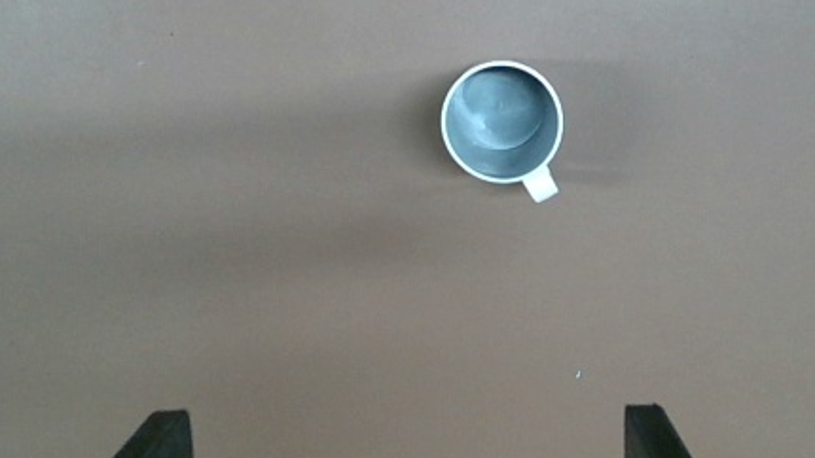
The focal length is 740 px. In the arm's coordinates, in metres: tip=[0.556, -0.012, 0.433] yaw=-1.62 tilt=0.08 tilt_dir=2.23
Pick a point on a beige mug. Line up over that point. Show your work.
Beige mug: at (505, 122)
Where the gripper would land: (472, 139)
Gap right in the image ~ 0.025 m
Gap up in the image ~ 0.013 m
Image right, in the arm's axes = (cos(yaw), sin(yaw)) = (cos(-1.62), sin(-1.62)) = (-0.049, -0.999)
Image up, in the arm's axes = (-sin(yaw), cos(yaw)) = (0.999, -0.049)
Move = gap right * image right + gap up * image up = 0.025 * (-0.049, -0.999) + 0.013 * (0.999, -0.049) = (0.012, -0.026) m
New position = tip + move = (0.556, -0.012) + (0.012, -0.026) = (0.568, -0.038) m
Length of the move = sqrt(0.012**2 + (-0.026)**2) = 0.029 m
Lined up to begin with (within 0.02 m)? 0.029 >= 0.02, so no
